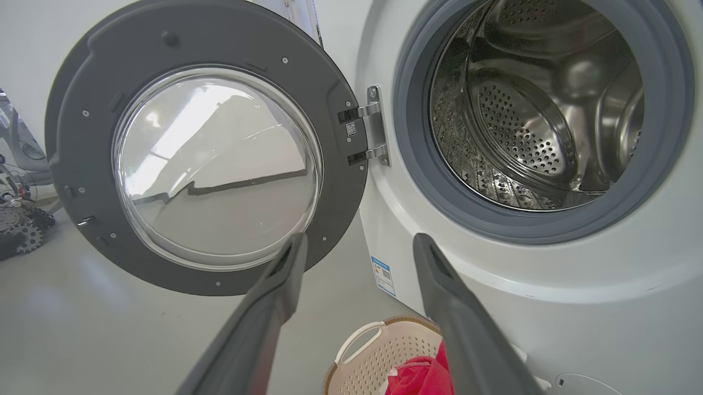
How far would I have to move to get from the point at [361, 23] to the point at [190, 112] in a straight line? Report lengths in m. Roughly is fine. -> About 0.25 m.
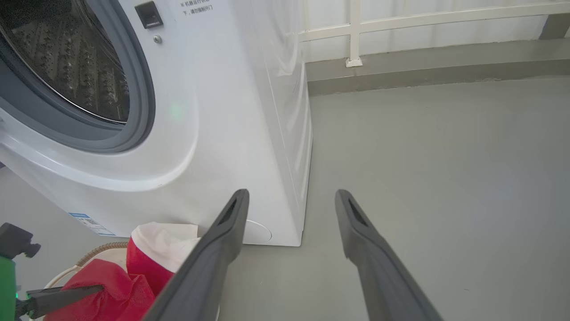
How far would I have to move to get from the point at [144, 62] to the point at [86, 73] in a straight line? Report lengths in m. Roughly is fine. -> About 0.40 m.
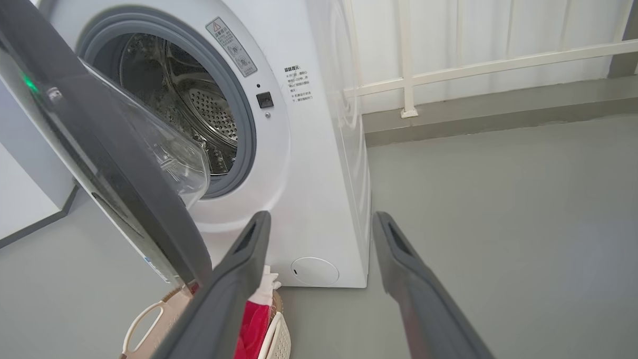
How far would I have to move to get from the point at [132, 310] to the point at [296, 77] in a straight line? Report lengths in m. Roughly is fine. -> About 0.76 m.
